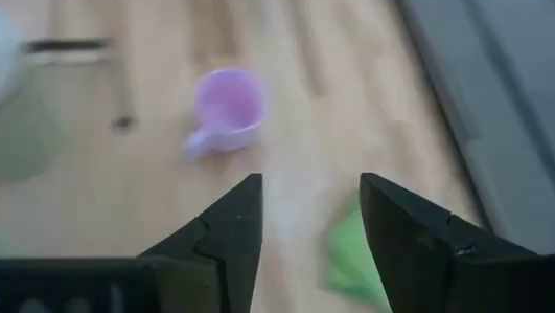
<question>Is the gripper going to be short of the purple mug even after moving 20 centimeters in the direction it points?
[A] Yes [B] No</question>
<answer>[A] Yes</answer>
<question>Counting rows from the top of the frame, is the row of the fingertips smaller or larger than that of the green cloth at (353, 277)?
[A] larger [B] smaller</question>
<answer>[B] smaller</answer>
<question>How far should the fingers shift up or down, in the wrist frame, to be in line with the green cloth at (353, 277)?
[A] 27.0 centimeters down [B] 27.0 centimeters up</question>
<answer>[A] 27.0 centimeters down</answer>
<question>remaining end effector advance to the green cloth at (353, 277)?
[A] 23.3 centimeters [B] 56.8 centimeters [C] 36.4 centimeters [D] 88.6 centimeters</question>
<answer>[A] 23.3 centimeters</answer>
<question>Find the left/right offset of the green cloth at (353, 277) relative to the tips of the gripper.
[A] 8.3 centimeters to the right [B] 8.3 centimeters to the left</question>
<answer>[A] 8.3 centimeters to the right</answer>
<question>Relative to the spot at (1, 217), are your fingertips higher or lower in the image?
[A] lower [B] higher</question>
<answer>[B] higher</answer>
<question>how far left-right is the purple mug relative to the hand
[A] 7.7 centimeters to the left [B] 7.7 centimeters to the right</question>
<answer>[A] 7.7 centimeters to the left</answer>
